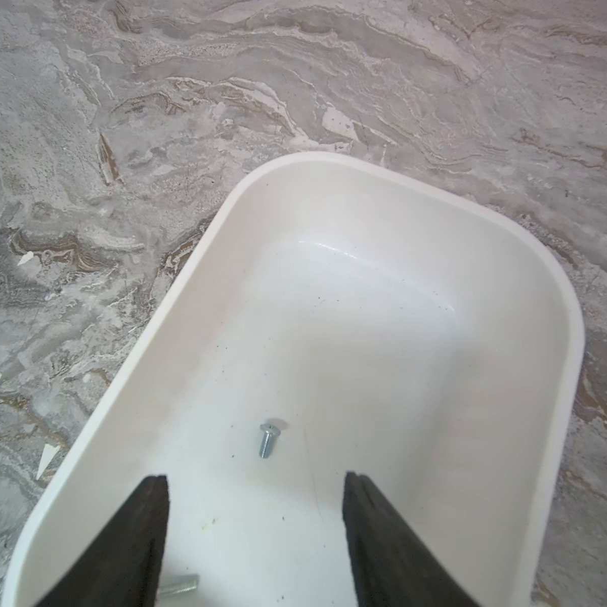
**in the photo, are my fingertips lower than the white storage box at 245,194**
yes

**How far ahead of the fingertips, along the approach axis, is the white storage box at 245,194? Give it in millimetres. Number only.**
119

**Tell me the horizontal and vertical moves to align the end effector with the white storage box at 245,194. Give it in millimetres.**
left by 9, up by 54

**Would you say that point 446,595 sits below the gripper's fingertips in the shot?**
yes

